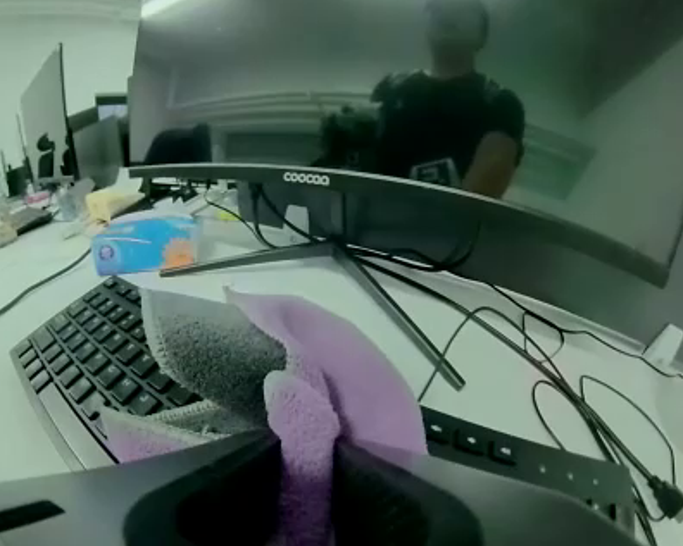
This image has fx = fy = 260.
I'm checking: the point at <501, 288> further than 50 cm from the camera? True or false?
false

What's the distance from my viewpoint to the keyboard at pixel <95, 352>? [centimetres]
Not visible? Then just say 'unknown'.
13.5 cm

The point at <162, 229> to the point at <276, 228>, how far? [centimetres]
17.8 cm

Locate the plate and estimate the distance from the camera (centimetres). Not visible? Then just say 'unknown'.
unknown

